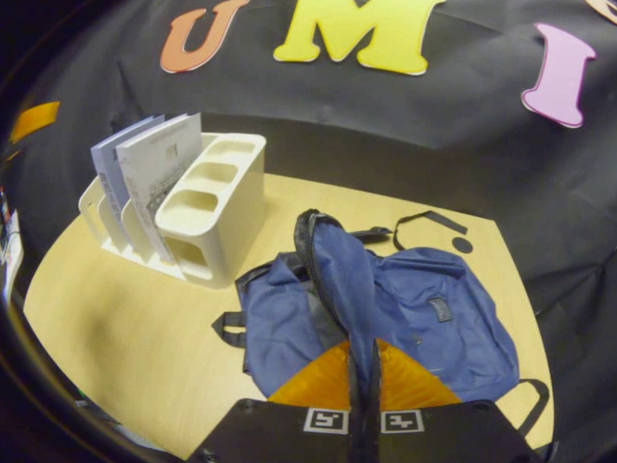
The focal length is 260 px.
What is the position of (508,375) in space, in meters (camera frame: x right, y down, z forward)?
(0.257, 0.220, 0.217)

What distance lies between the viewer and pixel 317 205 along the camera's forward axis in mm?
636

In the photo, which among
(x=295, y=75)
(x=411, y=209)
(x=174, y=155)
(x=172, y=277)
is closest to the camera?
(x=174, y=155)

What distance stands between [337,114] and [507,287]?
0.579 meters

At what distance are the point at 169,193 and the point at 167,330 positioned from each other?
0.822 ft

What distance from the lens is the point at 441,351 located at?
0.901ft

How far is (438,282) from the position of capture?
37.8 cm

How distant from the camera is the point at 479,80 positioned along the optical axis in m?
0.372

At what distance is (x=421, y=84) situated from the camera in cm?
43.6

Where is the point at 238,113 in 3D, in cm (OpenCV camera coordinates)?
(-20.8, -36.5, 63.2)

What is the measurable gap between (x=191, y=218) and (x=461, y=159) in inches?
22.59

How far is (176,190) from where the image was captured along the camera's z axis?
0.387 meters

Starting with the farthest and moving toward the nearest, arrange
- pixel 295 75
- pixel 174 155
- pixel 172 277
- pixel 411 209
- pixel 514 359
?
pixel 411 209 → pixel 295 75 → pixel 172 277 → pixel 174 155 → pixel 514 359

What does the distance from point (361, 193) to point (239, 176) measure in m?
0.377

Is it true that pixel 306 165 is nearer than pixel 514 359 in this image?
No

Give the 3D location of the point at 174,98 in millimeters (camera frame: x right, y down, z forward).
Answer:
(-445, -470, 631)

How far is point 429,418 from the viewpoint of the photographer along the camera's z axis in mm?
54

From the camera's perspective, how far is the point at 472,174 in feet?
1.739

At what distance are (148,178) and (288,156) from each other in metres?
0.410

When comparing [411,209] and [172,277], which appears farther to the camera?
[411,209]

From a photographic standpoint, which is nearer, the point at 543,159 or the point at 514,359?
the point at 514,359

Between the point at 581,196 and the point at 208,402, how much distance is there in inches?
37.43

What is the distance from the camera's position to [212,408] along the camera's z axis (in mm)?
260
